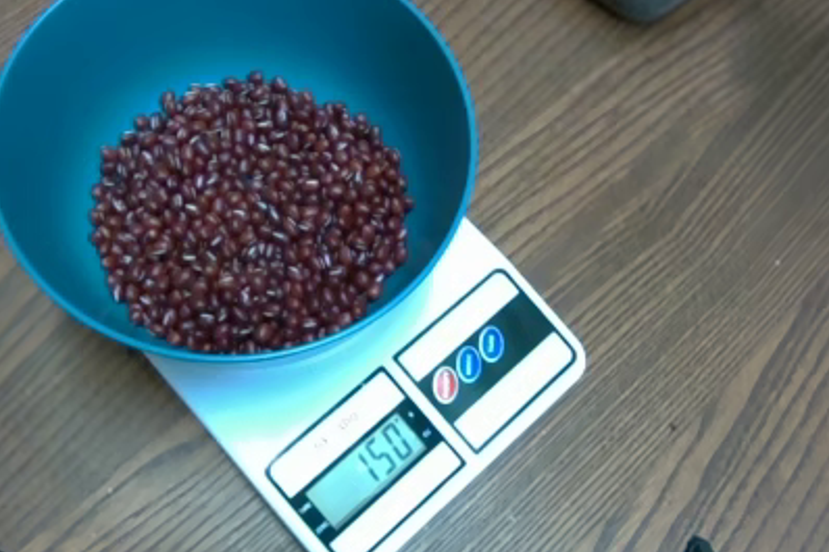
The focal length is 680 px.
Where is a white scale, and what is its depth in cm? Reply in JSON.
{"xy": [361, 425], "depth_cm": 28.9}
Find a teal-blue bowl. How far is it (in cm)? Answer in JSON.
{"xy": [138, 36], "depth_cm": 27.2}
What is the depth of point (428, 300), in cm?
30.4
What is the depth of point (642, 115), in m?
0.37
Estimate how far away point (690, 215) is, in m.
0.35
